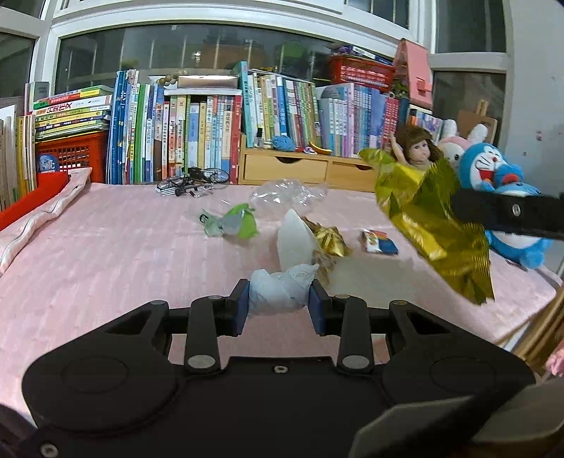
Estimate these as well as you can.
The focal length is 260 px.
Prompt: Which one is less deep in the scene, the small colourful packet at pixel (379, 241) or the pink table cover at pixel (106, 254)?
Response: The pink table cover.

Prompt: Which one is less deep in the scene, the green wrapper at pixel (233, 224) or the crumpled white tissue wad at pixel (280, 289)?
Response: The crumpled white tissue wad.

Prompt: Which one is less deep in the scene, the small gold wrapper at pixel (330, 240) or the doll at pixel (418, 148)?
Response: The small gold wrapper.

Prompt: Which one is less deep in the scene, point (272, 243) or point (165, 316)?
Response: Point (165, 316).

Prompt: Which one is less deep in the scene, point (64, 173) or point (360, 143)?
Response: Point (64, 173).

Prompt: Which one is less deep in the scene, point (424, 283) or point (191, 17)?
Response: Point (424, 283).

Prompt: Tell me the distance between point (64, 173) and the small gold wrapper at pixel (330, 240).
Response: 635 millimetres.

